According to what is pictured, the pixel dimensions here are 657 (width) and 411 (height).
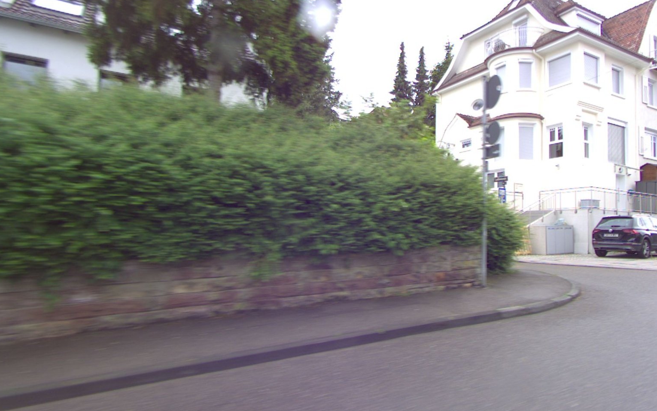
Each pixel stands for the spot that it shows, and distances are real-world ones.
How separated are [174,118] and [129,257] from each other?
2.07 meters

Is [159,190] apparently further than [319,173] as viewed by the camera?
No

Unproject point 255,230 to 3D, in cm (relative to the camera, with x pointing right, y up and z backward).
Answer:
(-98, -33, -585)

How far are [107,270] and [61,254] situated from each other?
0.48m

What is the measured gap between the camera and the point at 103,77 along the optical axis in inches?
233

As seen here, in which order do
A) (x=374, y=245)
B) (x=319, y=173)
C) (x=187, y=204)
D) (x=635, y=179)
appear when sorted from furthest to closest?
(x=635, y=179) → (x=374, y=245) → (x=319, y=173) → (x=187, y=204)

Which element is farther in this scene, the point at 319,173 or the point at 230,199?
the point at 319,173

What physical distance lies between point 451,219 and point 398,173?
132 centimetres

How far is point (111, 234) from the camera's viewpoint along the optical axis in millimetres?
5022

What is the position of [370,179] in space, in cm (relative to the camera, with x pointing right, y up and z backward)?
(66, 38, -654)

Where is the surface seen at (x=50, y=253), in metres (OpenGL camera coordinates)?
(-3.00, -0.50, -4.79)

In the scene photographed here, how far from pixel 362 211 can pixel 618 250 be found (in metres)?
16.5

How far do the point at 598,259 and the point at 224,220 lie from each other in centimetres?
1348

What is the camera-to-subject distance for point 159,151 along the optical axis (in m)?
5.31

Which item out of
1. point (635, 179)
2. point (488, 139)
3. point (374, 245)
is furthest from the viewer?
point (635, 179)

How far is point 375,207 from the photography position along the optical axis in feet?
20.9

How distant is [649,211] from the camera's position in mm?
21141

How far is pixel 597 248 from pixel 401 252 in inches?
552

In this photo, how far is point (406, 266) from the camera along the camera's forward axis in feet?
22.8

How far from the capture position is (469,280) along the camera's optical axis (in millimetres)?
7635

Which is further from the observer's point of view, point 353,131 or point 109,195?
point 353,131

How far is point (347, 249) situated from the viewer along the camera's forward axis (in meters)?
6.48

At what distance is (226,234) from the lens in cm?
568
